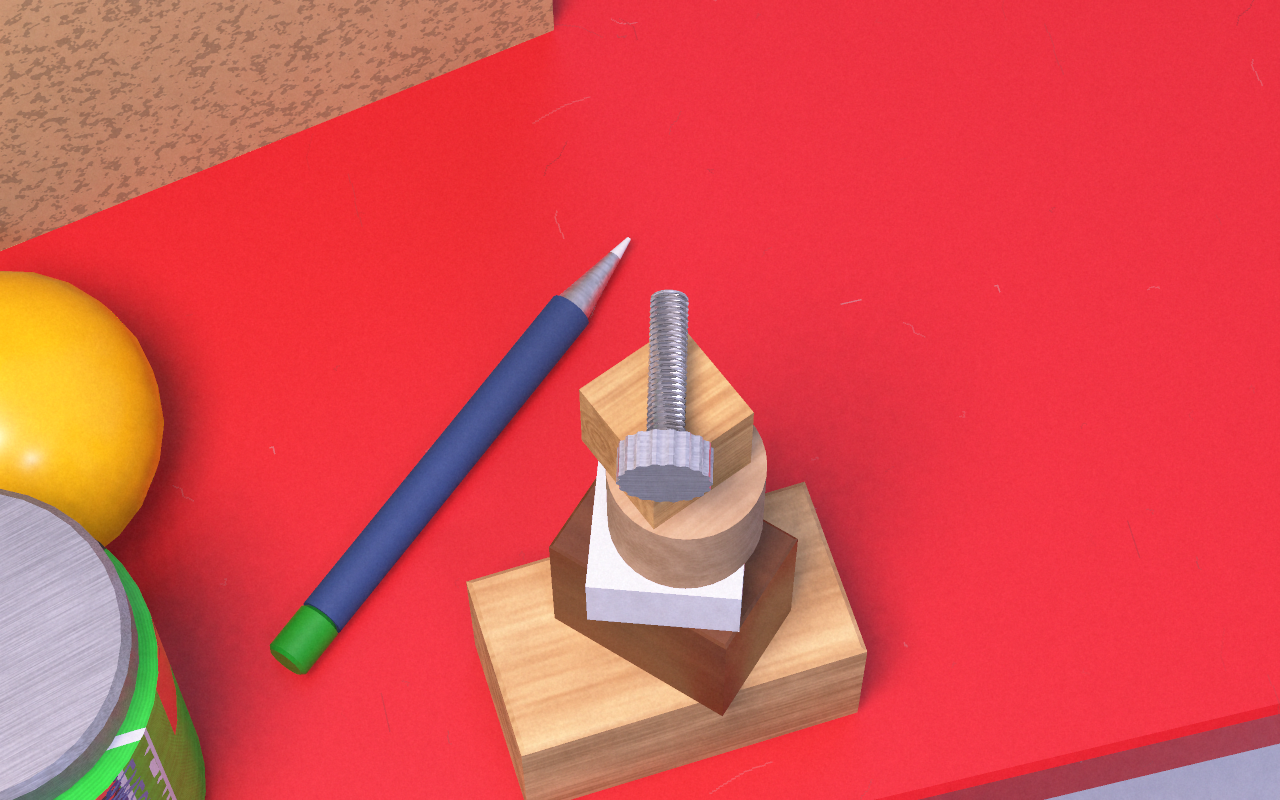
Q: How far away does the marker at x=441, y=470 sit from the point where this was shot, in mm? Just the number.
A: 836
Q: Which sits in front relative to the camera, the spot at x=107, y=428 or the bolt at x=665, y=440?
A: bolt at x=665, y=440
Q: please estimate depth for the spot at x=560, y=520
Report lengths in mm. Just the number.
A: 842
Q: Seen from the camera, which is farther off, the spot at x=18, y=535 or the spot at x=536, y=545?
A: spot at x=536, y=545
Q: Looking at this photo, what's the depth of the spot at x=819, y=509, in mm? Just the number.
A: 843
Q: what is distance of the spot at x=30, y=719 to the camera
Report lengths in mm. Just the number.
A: 705
